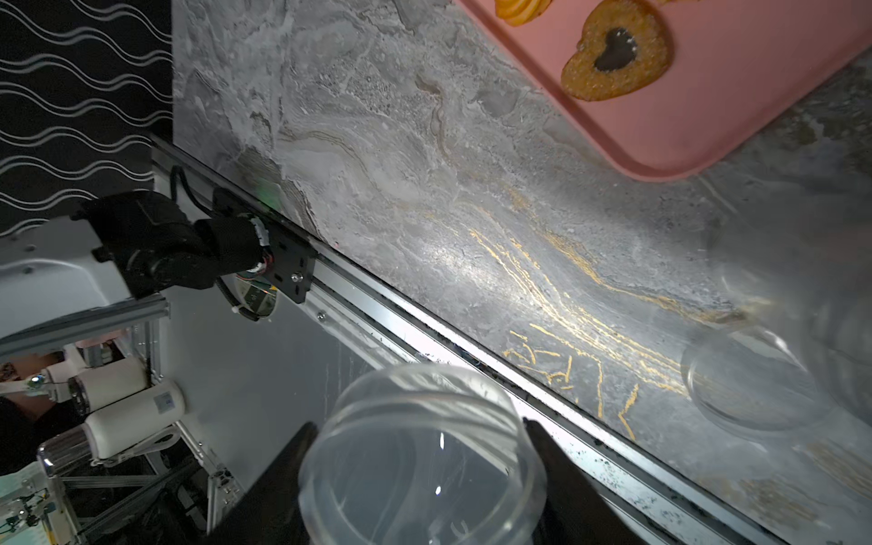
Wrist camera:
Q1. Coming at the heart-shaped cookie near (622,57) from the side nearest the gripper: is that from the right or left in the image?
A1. Left.

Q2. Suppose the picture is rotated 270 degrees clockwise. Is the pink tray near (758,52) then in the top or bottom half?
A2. Top.

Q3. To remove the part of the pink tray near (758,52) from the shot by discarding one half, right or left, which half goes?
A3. Right.

